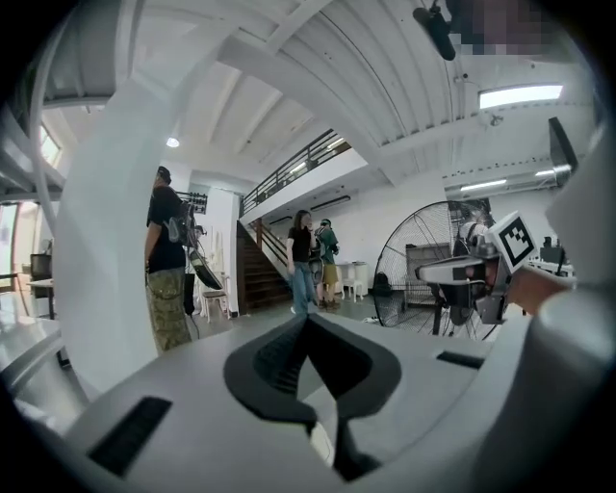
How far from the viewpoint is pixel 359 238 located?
3587 millimetres

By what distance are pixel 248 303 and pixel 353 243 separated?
285.2cm

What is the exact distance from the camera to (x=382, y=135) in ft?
5.62

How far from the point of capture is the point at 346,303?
2673mm

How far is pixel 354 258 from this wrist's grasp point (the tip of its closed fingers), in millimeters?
3772

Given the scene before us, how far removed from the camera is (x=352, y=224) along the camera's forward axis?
3721mm

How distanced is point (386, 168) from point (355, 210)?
1459mm

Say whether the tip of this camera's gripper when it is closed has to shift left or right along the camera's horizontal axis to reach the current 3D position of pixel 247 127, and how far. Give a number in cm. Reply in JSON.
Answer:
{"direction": "left", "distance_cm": 235.4}

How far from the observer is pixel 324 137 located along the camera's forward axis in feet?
10.19

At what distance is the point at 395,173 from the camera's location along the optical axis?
2.59 m

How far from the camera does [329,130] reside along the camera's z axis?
2.81m

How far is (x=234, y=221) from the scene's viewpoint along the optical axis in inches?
89.30

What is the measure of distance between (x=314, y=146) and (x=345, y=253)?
2.97m

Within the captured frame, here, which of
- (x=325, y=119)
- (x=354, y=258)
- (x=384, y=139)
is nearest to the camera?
(x=325, y=119)

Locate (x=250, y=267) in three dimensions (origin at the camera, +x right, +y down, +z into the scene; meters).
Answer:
(-1.435, 0.620, 3.580)

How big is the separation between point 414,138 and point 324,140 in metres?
2.17

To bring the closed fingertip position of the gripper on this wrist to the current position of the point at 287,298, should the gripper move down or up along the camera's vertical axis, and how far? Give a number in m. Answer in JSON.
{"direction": "down", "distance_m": 1.180}

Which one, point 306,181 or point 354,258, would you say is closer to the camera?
point 306,181

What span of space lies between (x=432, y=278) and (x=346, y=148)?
3424mm

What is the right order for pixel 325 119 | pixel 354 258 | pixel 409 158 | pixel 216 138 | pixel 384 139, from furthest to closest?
pixel 216 138, pixel 354 258, pixel 409 158, pixel 384 139, pixel 325 119

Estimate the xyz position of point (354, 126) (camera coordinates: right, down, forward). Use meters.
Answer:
(0.574, -1.384, 1.392)

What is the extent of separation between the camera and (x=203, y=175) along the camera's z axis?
5355 millimetres

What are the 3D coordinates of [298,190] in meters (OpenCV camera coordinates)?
(-0.176, -1.279, 3.353)

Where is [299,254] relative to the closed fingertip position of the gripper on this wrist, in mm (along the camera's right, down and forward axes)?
(-97, 106, 1902)

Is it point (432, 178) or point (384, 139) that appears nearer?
point (384, 139)

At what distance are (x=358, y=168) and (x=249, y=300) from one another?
3.14m

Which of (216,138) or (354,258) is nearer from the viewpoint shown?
(354,258)
